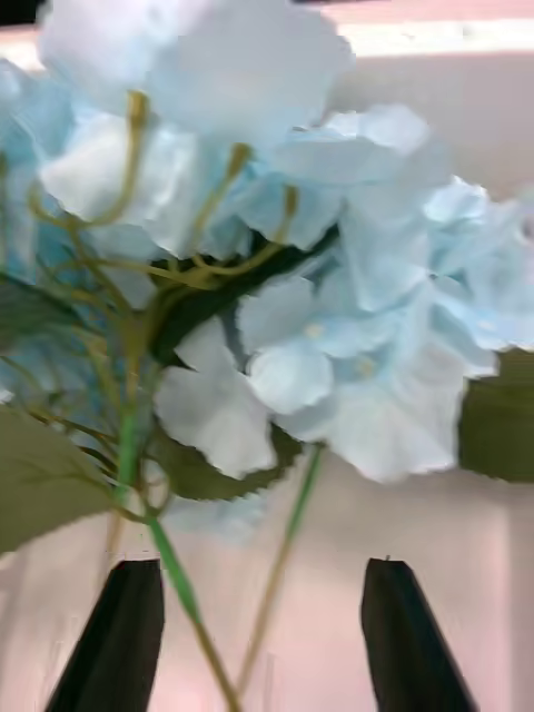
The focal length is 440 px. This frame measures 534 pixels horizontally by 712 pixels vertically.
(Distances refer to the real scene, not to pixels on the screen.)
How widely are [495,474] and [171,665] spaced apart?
17.6cm

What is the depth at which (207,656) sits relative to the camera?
0.206 m

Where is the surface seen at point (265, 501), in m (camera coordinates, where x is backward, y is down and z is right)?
(-0.222, 0.074, 0.000)

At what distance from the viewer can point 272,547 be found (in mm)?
216

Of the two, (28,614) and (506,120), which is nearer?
(506,120)

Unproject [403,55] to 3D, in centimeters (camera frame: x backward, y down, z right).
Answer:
(-14.7, -10.3, 4.7)

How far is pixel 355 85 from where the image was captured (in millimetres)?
155

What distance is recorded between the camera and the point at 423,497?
0.213 metres

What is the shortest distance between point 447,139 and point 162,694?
10.88 inches

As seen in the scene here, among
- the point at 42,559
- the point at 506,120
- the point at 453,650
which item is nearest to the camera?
the point at 506,120

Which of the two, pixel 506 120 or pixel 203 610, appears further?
pixel 203 610

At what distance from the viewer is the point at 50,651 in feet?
0.704

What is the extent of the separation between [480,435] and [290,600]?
0.118 m

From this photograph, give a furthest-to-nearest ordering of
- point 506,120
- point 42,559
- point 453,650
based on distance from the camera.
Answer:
point 42,559 → point 453,650 → point 506,120

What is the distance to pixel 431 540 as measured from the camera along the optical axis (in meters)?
0.207

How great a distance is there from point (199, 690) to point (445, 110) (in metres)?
0.271

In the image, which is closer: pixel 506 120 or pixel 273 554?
pixel 506 120

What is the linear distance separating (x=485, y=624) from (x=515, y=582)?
0.077 feet

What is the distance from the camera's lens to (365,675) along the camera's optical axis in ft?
0.640

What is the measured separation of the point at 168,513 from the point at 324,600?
0.087 m

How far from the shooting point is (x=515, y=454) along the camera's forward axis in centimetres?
18.5

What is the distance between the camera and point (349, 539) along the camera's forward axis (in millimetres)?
212

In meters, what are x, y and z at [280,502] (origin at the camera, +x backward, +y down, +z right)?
(-0.221, 0.074, 0.008)
